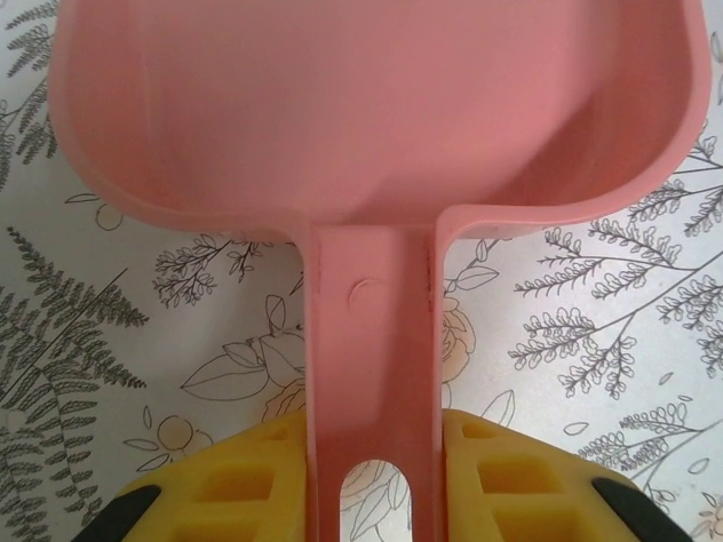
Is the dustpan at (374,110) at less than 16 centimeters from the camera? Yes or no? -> yes
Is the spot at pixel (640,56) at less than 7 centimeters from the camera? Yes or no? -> no
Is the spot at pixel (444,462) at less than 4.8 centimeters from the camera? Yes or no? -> no
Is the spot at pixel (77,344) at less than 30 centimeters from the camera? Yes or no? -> yes
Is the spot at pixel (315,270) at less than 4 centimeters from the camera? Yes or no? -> no
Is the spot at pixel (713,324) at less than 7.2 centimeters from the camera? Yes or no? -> no
